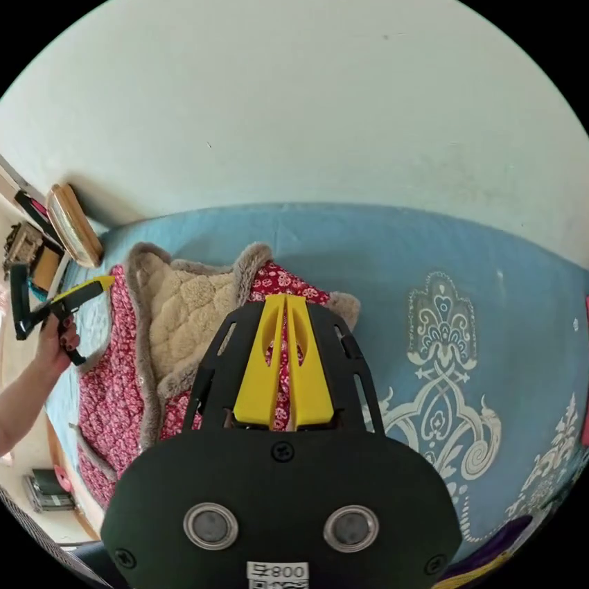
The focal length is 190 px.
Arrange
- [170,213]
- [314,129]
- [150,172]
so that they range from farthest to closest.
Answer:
[170,213] > [150,172] > [314,129]

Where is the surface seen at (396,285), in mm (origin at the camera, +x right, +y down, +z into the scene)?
(149, -14, 266)

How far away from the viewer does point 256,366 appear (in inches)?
2.87

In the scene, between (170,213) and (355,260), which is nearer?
(355,260)

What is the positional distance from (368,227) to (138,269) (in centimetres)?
41.9

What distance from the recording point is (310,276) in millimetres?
296

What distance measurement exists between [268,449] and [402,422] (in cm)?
25.0

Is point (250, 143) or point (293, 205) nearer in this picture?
point (250, 143)

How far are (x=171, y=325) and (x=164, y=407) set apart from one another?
13.3 cm

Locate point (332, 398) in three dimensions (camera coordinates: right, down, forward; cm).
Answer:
(1.4, 3.7, 6.4)

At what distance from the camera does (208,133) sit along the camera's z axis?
0.25 meters

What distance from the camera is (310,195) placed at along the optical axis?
1.164 ft

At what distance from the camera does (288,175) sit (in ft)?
1.06

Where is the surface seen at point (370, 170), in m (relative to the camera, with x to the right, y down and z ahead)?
(0.126, -0.203, 0.273)

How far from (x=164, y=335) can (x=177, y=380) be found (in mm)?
82

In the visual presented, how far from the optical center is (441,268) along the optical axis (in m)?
0.26

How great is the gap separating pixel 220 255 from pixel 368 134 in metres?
0.32

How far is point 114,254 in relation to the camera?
19.33 inches

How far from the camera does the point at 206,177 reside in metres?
0.35

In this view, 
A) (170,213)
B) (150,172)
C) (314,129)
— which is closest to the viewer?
(314,129)

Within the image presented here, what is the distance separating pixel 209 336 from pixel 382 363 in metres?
0.25

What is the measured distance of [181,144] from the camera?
0.27 m
